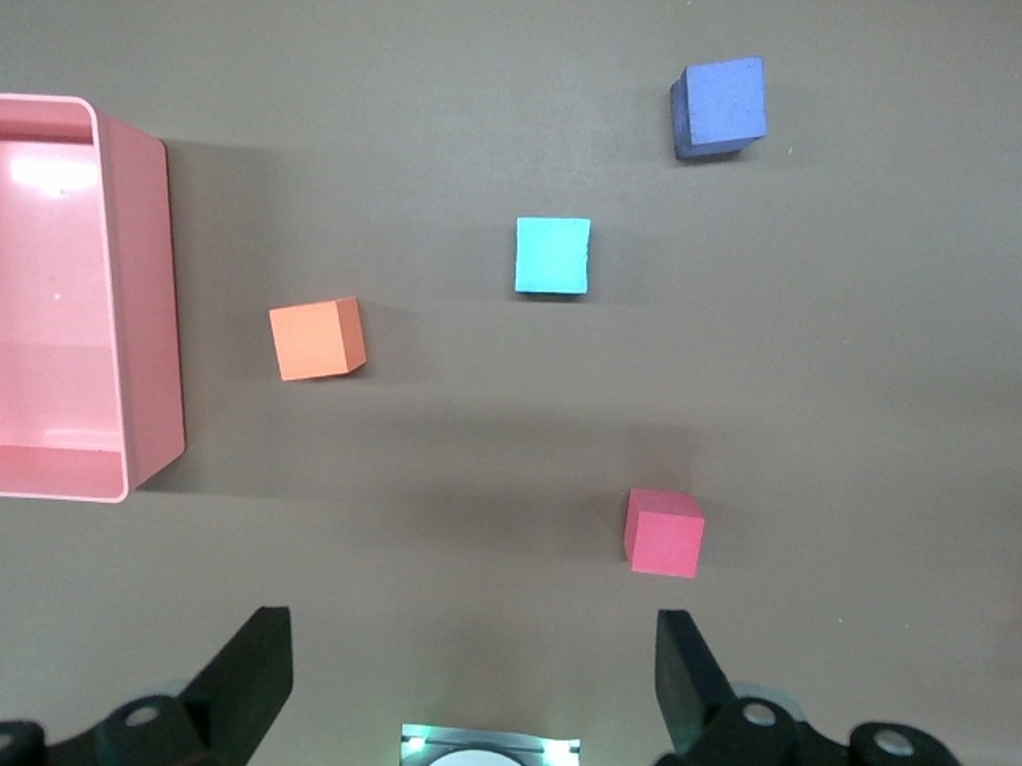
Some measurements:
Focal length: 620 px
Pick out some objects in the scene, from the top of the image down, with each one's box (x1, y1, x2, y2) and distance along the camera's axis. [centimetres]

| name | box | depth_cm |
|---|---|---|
| blue cube | [671, 57, 766, 160] | 47.6 |
| pink plastic bin | [0, 94, 184, 503] | 60.8 |
| blue cube | [516, 217, 591, 295] | 50.9 |
| orange cube | [270, 297, 366, 381] | 53.2 |
| pink cube | [624, 488, 704, 578] | 55.3 |

